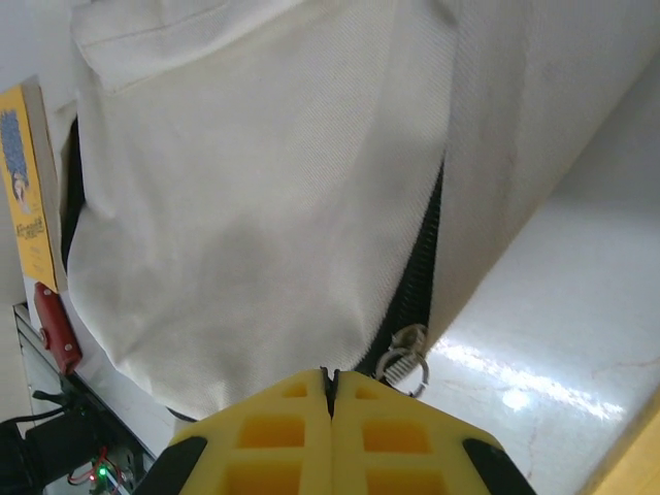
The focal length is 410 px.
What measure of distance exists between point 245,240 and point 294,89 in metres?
0.08

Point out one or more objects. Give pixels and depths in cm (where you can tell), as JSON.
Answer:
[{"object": "backpack", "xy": [249, 206], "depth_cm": 20.3}, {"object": "ring", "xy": [404, 361]}]

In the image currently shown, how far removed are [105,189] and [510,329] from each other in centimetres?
26.0

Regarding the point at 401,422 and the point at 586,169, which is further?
the point at 586,169

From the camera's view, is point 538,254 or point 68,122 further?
point 68,122

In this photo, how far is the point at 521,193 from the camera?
0.12 meters

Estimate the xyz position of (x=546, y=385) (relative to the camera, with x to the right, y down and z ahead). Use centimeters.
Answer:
(7.7, 4.9, 14.1)

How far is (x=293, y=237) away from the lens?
0.614 ft

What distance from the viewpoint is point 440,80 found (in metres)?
0.14

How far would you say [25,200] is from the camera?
17.70 inches

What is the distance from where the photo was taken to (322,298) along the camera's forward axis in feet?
0.55

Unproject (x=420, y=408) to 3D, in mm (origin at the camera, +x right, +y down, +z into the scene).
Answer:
(17, 29, 72)

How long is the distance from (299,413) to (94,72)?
0.919 feet

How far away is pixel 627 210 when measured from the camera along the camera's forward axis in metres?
0.12

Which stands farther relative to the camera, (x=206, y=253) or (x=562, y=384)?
(x=206, y=253)

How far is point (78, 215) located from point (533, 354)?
0.968 feet

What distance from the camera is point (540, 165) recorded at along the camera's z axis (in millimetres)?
119

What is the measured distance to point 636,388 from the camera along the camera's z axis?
0.406ft
